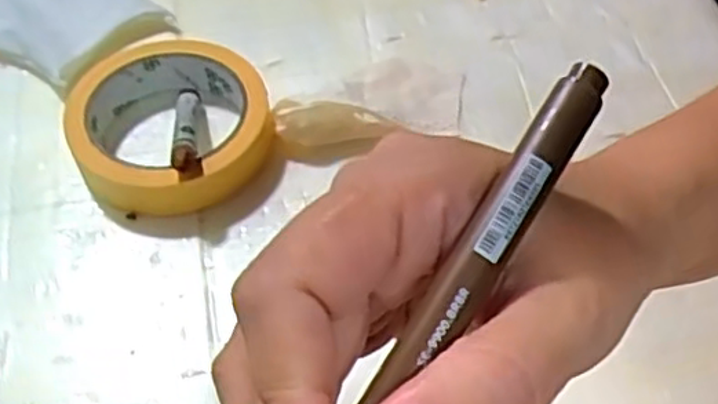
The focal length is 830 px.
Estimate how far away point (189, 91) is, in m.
0.410
